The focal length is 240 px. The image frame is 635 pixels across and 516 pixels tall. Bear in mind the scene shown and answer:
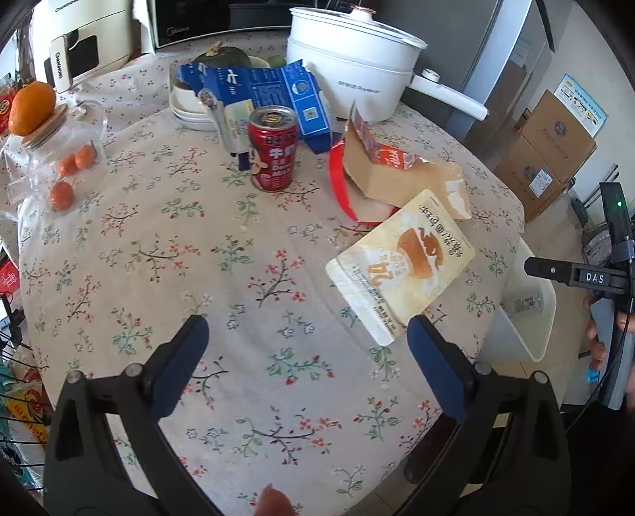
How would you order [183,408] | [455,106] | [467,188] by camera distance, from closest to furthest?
[183,408] < [467,188] < [455,106]

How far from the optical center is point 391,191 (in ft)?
0.89

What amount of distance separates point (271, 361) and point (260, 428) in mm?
58

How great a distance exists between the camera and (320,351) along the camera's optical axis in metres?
0.19

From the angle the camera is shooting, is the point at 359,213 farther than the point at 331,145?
No

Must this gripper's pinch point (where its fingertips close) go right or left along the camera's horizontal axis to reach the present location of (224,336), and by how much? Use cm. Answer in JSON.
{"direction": "left", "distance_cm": 6.8}

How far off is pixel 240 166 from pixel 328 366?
23.5 centimetres

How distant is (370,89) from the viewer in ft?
0.98

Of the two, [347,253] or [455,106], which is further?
[455,106]

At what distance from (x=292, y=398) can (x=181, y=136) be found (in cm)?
35.9

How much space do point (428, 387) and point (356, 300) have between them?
0.367 ft

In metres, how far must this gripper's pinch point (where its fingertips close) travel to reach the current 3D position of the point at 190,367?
0.07

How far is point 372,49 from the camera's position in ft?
0.78

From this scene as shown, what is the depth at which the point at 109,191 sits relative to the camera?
0.767ft

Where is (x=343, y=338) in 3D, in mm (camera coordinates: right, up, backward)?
(31, -75, -198)

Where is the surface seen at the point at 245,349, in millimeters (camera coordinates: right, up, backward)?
(-49, -80, -181)

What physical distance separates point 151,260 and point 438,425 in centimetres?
31.9

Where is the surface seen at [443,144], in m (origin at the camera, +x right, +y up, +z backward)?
(0.269, 0.209, -0.395)

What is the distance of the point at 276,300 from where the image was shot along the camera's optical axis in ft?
0.68

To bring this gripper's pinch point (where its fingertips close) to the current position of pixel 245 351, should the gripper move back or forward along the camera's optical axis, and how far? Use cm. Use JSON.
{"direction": "forward", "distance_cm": 5.0}

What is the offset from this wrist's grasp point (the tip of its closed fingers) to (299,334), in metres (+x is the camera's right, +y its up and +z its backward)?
(-0.006, -0.035, -0.064)

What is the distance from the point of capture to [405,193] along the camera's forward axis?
0.886 feet

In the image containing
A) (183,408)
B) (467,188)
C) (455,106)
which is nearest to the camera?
(183,408)

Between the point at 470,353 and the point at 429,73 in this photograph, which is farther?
the point at 429,73

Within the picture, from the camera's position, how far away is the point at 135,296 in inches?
7.23

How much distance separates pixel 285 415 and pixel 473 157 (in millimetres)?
542

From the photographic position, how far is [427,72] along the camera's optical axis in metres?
0.32
